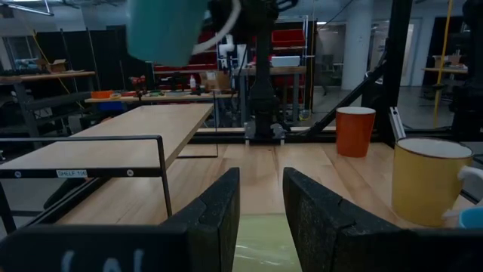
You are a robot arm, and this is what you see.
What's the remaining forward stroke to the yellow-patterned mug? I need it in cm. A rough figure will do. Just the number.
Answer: 21
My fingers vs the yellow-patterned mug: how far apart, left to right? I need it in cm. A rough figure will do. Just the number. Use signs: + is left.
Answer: -25
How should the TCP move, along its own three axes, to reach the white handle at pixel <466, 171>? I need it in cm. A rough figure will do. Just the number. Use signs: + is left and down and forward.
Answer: [-29, 10, 19]
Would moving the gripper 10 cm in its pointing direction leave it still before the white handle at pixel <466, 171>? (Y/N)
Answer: Y
